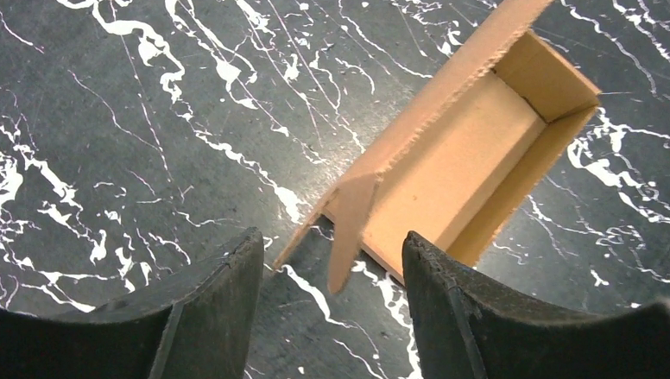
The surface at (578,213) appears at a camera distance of 28.8 centimeters.
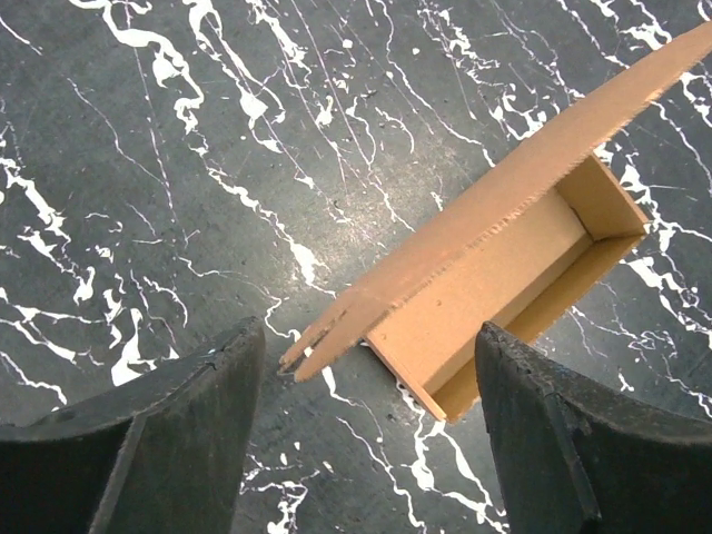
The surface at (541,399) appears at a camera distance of 8.7 centimeters.
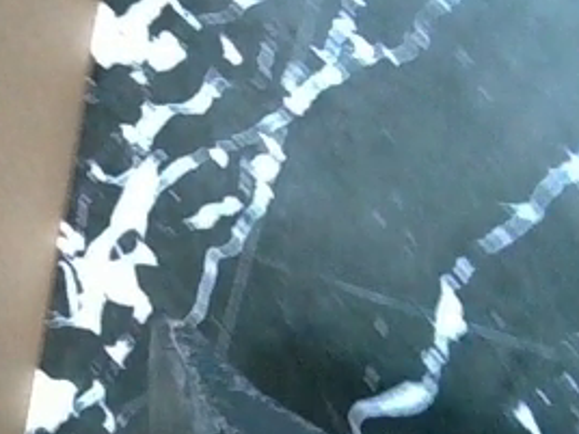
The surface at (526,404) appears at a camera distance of 16.3 centimeters.
